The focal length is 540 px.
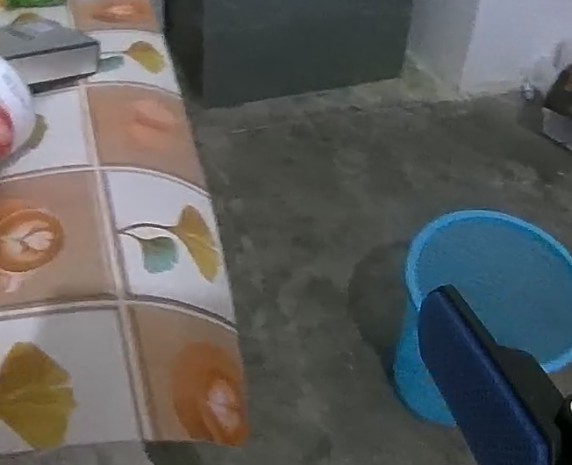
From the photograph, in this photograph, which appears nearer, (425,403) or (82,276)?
(82,276)

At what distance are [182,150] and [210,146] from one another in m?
0.779

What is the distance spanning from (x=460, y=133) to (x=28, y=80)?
104.5 centimetres

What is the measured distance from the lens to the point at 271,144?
1.111 meters

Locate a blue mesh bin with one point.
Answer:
(501,307)

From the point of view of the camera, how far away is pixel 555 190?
1.062 m

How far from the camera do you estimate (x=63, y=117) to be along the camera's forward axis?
323 millimetres

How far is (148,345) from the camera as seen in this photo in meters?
0.225

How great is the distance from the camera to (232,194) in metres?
0.998

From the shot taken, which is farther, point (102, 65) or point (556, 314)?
point (556, 314)

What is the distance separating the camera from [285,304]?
0.837 m

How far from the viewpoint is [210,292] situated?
0.263 metres

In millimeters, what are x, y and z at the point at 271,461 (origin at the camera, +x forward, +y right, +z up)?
(656, -9, -297)

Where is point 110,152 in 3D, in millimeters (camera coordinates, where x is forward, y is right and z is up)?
(307, -104, 47)

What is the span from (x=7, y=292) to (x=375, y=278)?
0.715m

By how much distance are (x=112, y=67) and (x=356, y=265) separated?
1.989ft

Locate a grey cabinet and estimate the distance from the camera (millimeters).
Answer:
[290, 9], 1115 millimeters

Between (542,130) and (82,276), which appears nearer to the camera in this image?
(82,276)

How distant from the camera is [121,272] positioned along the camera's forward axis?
0.815 feet
